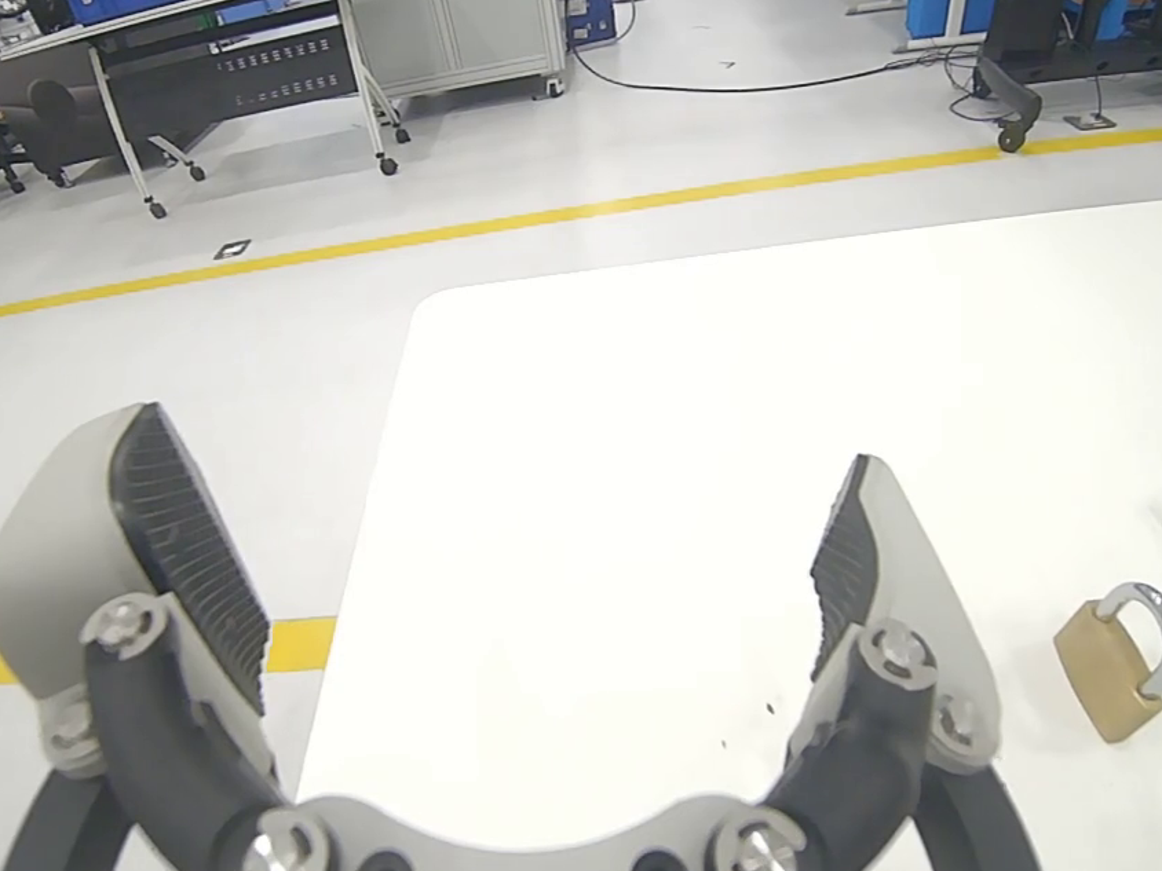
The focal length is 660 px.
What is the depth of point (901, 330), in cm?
41.5
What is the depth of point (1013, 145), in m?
1.84
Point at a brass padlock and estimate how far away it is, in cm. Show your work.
Location: (1111, 679)
Opposite edges: (1099, 600), (1159, 713)
Size in pixels = √((1159 - 1099)² + (713 - 600)²) = 128 px
True size ≈ 4.2 cm
Distance = focal length × true size / size in pixels = 660 × 4.2 / 128 = 21.7 cm
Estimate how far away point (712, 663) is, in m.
0.29
